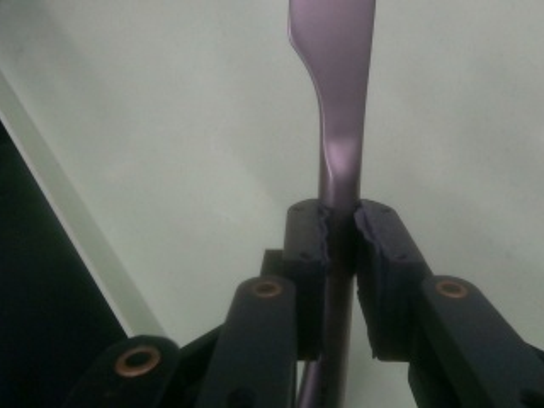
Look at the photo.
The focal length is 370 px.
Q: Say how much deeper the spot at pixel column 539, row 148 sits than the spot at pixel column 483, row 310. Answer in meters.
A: around 0.083 m
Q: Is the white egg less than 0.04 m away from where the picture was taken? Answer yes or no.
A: I don't see the white egg anywhere in the frame.
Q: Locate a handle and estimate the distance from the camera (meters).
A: column 337, row 230, 0.083 m
